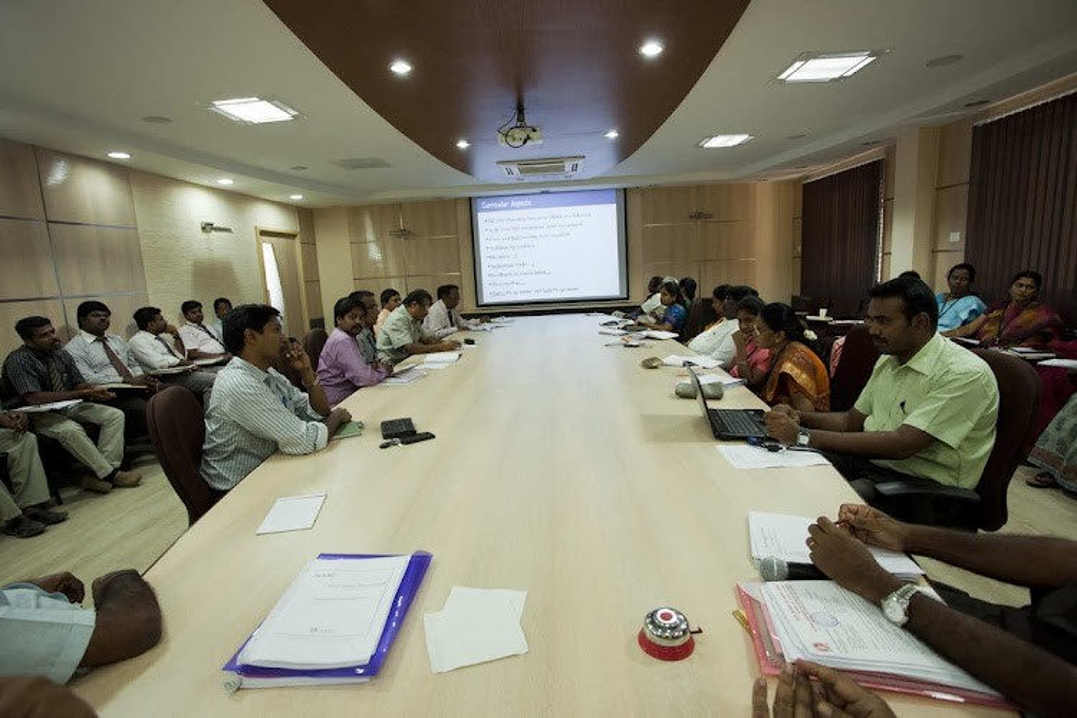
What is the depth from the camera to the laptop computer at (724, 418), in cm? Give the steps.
Edge pixels: (687, 368), (771, 438)
Real span across the view ~ 42.1 cm
Span in pixels = sqrt((771 - 687)**2 + (438 - 368)**2) = 109 px
Focal length ~ 540 px
Distance from the camera = focal length * real span / span in pixels = 540 * 42.1 / 109 = 208.6 cm
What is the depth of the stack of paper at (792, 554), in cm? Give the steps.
Edge pixels: (751, 561), (916, 563)
Real span across the view ~ 37.5 cm
Span in pixels = sqrt((916 - 751)**2 + (563 - 561)**2) = 165 px
Distance from the camera = focal length * real span / span in pixels = 540 * 37.5 / 165 = 122.7 cm
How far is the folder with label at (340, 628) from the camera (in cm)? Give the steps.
Edge pixels: (224, 671), (431, 555)
Real span across the view ~ 43.4 cm
Span in pixels = sqrt((431 - 224)**2 + (671 - 555)**2) = 237 px
Distance from the camera = focal length * real span / span in pixels = 540 * 43.4 / 237 = 98.9 cm
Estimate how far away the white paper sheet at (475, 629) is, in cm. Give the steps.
Edge pixels: (424, 631), (524, 631)
Real span across the view ~ 18.5 cm
Span in pixels = 524 - 424 = 100 px
Distance from the camera = focal length * real span / span in pixels = 540 * 18.5 / 100 = 99.9 cm
